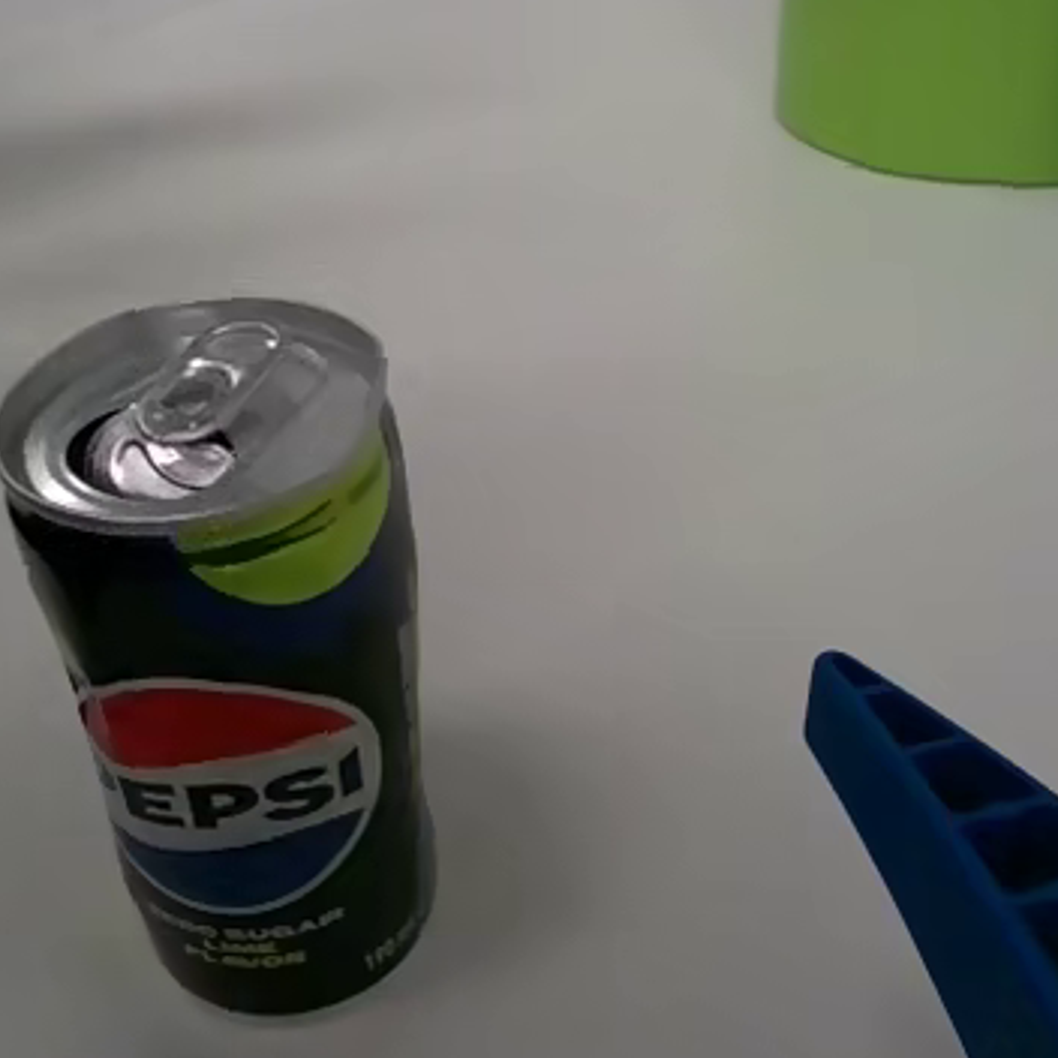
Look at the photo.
### I'm about to grab the can at [223, 554]. How wide is it in inches? Leave out the unit.
1.8

### how long is the can at [223, 554] actually, not in the image
[inches] Leave out the unit.
4.3

### The can at [223, 554] is how far from the camera in inches? Leave out the unit.
5.2

